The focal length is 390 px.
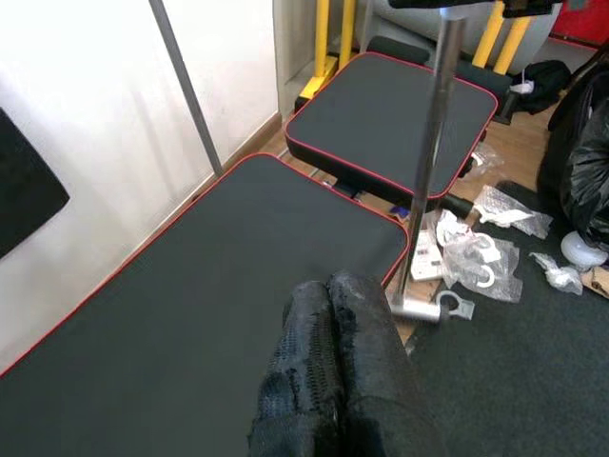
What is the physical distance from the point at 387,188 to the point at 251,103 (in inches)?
26.73

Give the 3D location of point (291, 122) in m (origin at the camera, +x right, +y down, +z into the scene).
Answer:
(-0.034, -0.173, 0.626)

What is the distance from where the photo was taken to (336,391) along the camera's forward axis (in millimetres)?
63

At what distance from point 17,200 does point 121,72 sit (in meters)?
0.296

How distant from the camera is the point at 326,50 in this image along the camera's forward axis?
136.3 centimetres

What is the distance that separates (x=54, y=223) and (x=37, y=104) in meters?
0.230

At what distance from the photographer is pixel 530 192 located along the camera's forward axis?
1.126m

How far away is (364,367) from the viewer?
65 mm

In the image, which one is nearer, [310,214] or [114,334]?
[114,334]

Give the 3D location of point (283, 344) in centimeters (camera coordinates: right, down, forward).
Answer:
(-0.6, 2.3, 7.8)

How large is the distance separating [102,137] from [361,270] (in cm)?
59.7

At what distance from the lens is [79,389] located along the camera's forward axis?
384 mm

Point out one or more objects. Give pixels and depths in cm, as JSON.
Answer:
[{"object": "black bag", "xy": [580, 163], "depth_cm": 92.0}]

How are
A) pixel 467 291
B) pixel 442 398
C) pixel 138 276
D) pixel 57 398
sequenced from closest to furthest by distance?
pixel 57 398
pixel 138 276
pixel 442 398
pixel 467 291

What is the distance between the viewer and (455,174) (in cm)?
54.9

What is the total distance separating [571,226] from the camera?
104.2cm

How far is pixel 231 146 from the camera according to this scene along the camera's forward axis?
1097mm

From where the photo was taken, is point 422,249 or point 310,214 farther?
point 422,249
